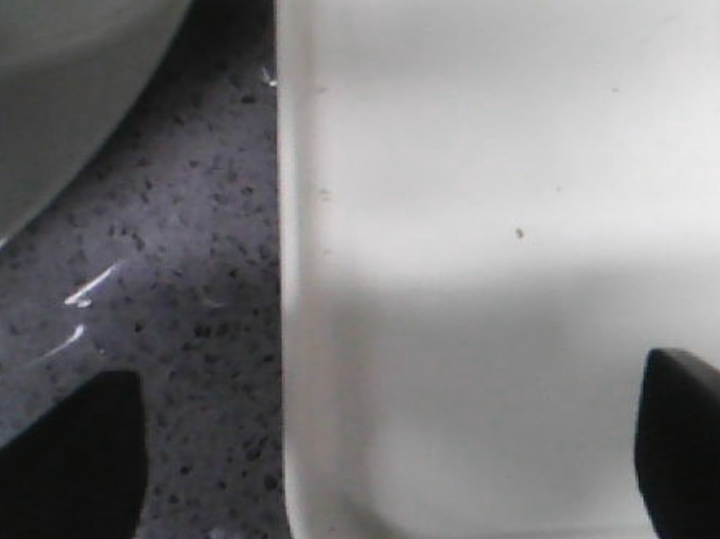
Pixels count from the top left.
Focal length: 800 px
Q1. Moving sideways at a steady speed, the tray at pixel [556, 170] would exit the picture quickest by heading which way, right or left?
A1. Right.

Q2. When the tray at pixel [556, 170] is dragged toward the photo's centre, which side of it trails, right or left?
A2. Right.

